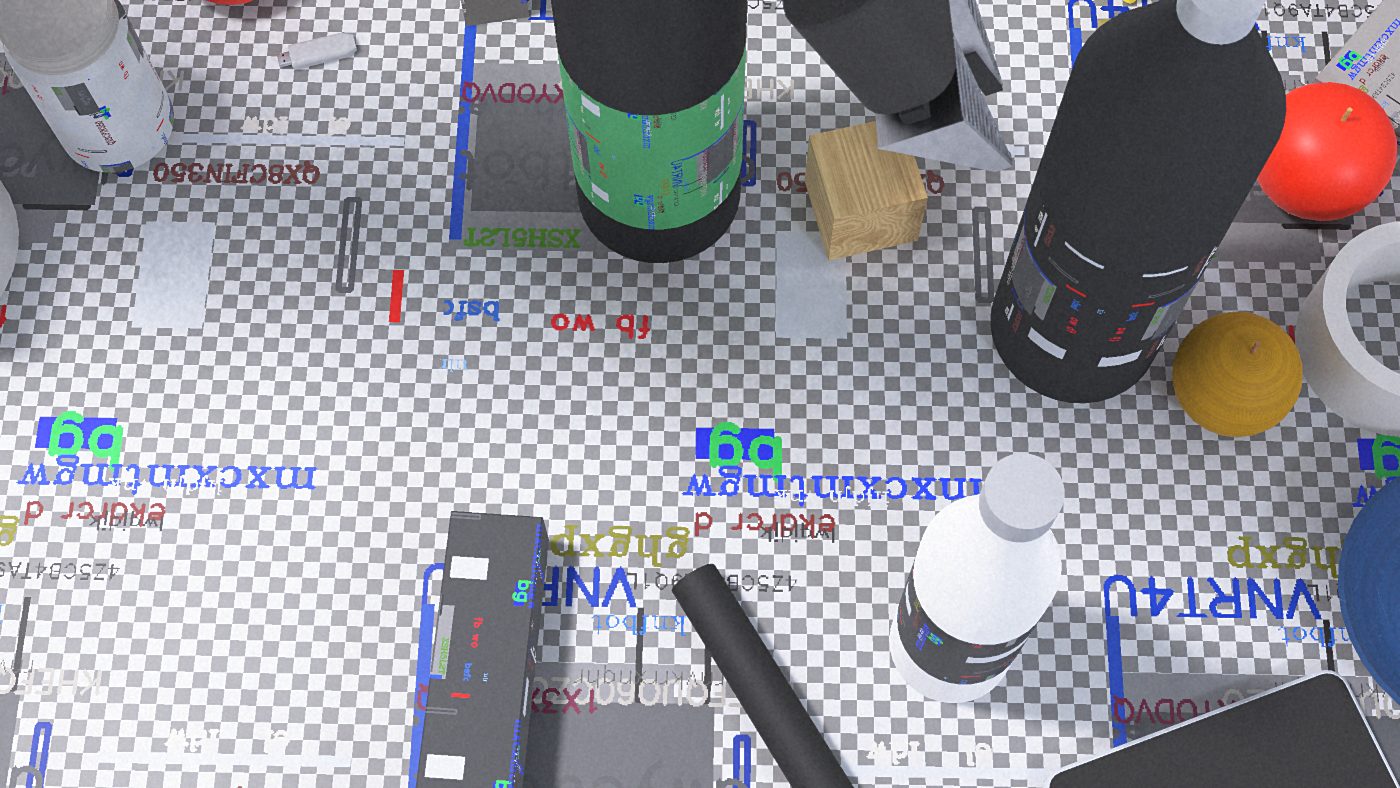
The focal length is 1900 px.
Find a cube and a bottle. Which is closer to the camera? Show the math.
Cube: at (862, 192), depth ~ 96.3 cm
Bottle: at (980, 583), depth ~ 76.6 cm
Depths: 76.6 < 96.3
Answer: bottle
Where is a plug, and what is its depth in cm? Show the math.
Location: (318, 51)
Edge pixels: (278, 60), (354, 42)
Span in the image = sqrt((354 - 278)**2 + (60 - 42)**2) = 78 px
Actual span ~ 4.3 cm
Distance = focal length * actual span / span in the image = 1900 * 4.3 / 78 = 104.7 cm
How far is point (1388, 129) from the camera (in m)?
0.965
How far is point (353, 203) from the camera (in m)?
1.017
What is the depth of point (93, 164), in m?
1.010
